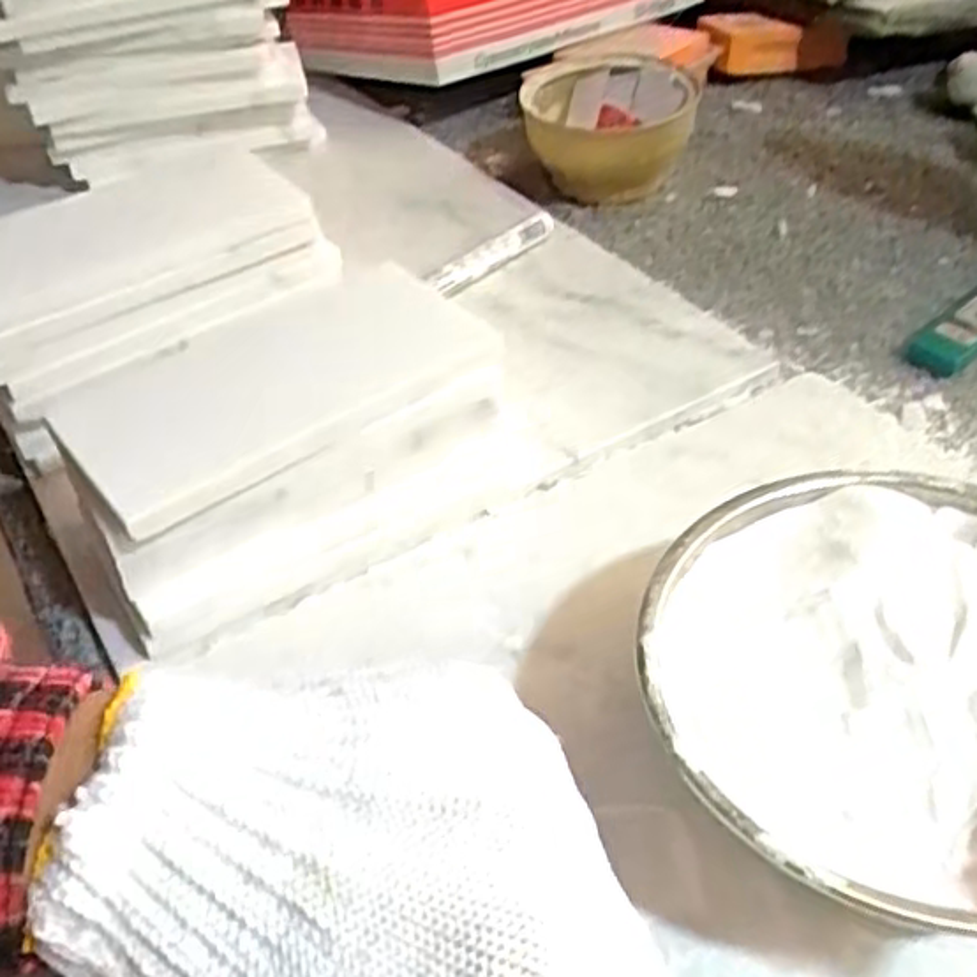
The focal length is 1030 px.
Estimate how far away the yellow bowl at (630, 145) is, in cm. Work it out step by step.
Edge pixels: (518, 99), (700, 99)
True size ≈ 10.7 cm
Size in the image = 700 − 518 = 182 px
Depth = focal length × true size / size in the image = 1030 × 10.7 / 182 = 60.6 cm
